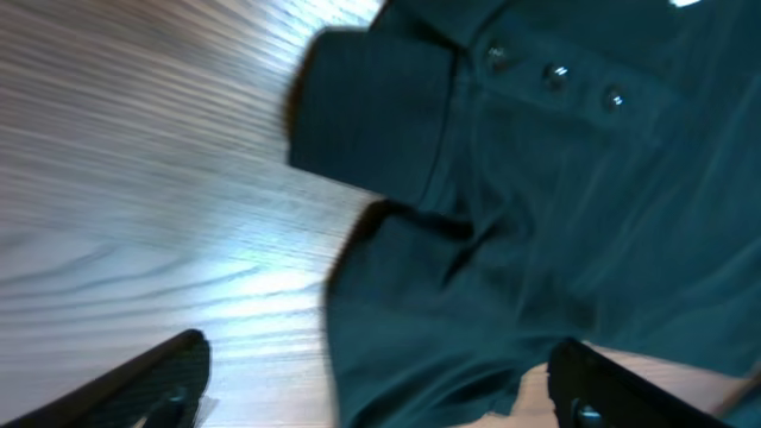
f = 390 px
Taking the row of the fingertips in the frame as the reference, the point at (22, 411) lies below it.
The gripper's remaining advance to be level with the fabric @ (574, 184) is 13.7 cm.
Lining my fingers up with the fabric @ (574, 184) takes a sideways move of 11.1 cm to the right.
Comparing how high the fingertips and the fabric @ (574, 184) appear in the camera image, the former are lower.
